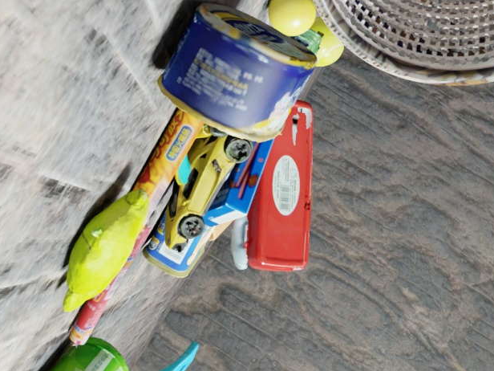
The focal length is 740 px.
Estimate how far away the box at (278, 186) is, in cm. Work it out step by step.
Endpoints: (298, 100), (285, 271)
Real size ≈ 20.0 cm
Size in pixels = sqrt((298 - 285)^2 + (271 - 100)^2) = 171 px
Depth = focal length * real size / size in pixels = 740 * 20.0 / 171 = 86.5 cm
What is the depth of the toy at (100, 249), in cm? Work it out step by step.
Endpoints: (138, 188), (66, 312)
Real size ≈ 9.6 cm
Size in pixels = sqrt((138 - 66)^2 + (312 - 188)^2) = 143 px
Depth = focal length * real size / size in pixels = 740 * 9.6 / 143 = 49.7 cm
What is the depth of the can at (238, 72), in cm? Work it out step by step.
Endpoints: (178, 43), (294, 104)
Real size ≈ 7.6 cm
Size in pixels = sqrt((294 - 178)^2 + (104 - 43)^2) = 131 px
Depth = focal length * real size / size in pixels = 740 * 7.6 / 131 = 42.9 cm
